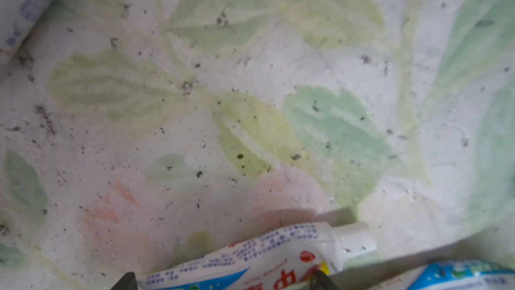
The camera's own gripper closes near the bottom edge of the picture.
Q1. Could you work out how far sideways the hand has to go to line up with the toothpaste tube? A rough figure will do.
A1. 7 mm right.

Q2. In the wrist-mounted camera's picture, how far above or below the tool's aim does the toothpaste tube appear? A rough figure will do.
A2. 8 mm up.

